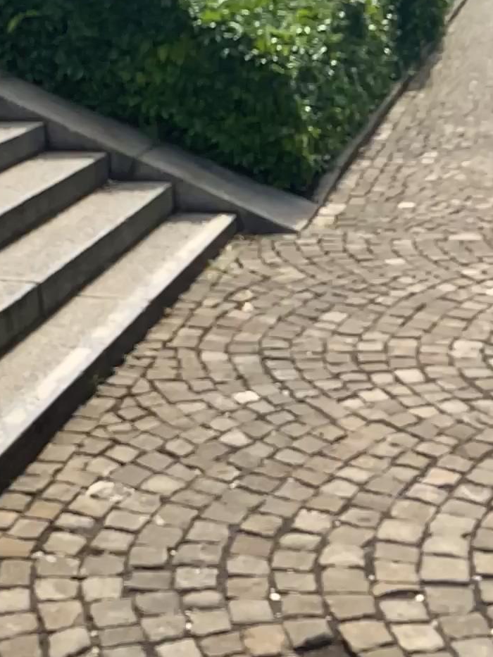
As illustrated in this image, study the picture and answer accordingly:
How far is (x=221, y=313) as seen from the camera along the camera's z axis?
14.9ft

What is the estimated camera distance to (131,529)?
9.41ft

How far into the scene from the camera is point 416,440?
3.40 metres

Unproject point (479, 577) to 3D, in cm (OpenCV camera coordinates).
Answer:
(55, 59, 266)

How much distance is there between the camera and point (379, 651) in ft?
7.83

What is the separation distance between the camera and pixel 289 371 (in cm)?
395

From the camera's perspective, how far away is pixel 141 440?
3390 mm

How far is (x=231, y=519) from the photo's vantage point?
2935mm

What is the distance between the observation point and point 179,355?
4080 mm

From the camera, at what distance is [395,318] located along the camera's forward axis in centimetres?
448
